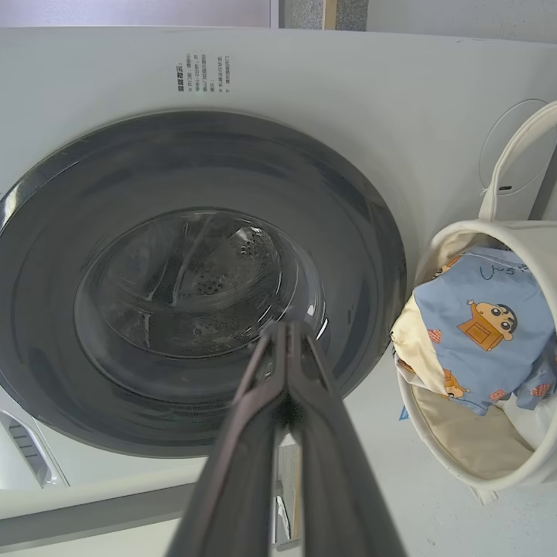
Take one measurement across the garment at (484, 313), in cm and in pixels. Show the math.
True size ~ 15.5 cm
Edges: (464, 252), (510, 393)
Size in pixels = sqrt((510 - 464)**2 + (393 - 252)**2) = 148 px
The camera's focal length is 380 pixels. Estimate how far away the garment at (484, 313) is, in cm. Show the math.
Depth = focal length * true size / size in pixels = 380 * 15.5 / 148 = 39.8 cm
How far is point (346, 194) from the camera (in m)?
0.378
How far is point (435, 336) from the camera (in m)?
0.432
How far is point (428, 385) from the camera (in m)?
0.454
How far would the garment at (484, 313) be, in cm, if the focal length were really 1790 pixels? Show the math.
Depth = focal length * true size / size in pixels = 1790 * 15.5 / 148 = 187.5 cm
